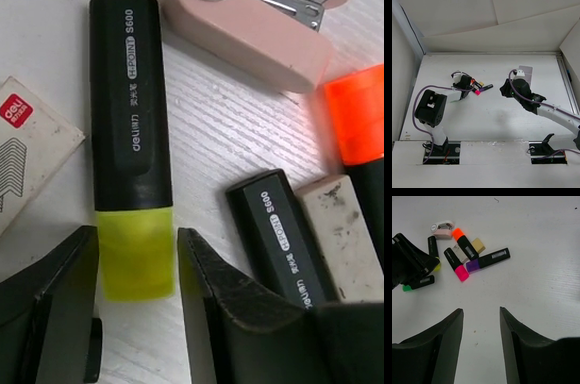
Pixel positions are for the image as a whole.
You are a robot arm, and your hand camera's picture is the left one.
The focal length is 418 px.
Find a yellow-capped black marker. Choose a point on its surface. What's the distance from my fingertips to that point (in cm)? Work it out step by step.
Where the fingertips would meet: at (136, 235), depth ≈ 14.9 cm
Yellow-capped black marker: at (130, 142), depth ≈ 13.8 cm
Ahead = object depth - fingertip depth = 13.8 - 14.9 = -1.1 cm
Right of the fingertips ≈ -0.2 cm
Down from the fingertips ≈ -3.2 cm
Distance = sqrt(ahead^2 + right^2 + down^2) = sqrt((-1.1)^2 + (-0.2)^2 + (-3.2)^2) = 3.4 cm
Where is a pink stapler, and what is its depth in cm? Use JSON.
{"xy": [251, 8], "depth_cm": 13.3}
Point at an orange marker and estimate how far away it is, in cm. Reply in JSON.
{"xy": [379, 174], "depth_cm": 15.3}
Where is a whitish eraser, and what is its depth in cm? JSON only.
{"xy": [342, 237], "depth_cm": 15.7}
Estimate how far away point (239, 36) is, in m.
0.136
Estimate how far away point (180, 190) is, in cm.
15.8
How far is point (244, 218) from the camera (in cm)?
15.2
